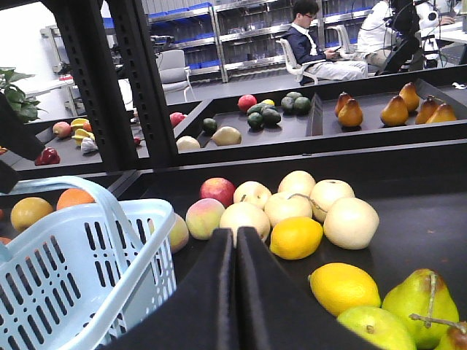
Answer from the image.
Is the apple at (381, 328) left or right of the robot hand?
In the photo, the apple at (381, 328) is found to the right of the gripper.

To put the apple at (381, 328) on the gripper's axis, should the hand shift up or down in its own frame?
In the gripper's own frame, the vertical direction toward the apple at (381, 328) is down.

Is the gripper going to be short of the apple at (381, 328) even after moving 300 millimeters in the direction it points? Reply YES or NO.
NO.

